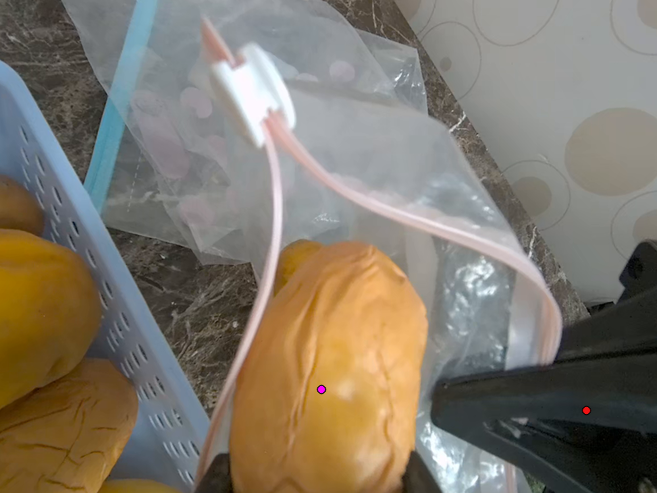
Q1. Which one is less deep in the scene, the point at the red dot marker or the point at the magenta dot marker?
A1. the point at the magenta dot marker

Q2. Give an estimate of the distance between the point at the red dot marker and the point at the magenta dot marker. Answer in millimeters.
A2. 77 millimeters

